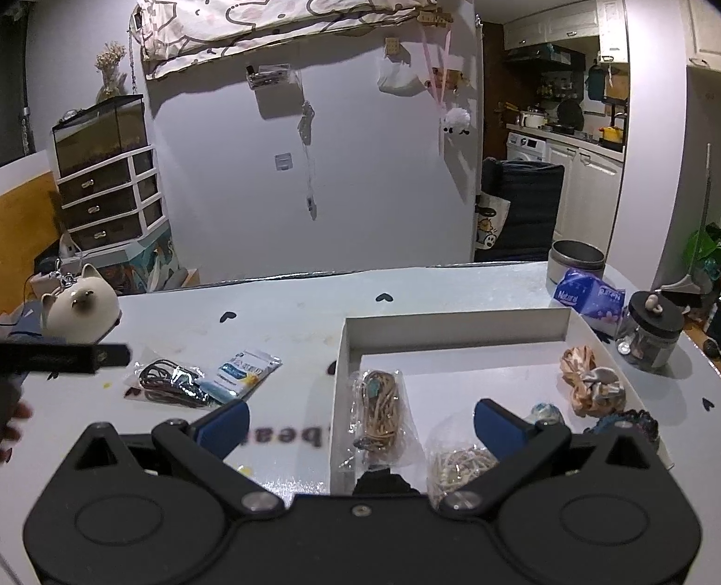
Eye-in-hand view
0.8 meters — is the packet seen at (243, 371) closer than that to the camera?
Yes.

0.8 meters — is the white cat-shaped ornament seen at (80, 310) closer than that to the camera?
Yes.

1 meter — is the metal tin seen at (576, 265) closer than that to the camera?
Yes.

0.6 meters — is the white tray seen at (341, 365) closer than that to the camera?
Yes.

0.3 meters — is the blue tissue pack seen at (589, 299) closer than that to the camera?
No.

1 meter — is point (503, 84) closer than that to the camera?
No.

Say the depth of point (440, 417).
0.350 meters.

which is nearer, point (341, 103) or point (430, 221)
Point (341, 103).

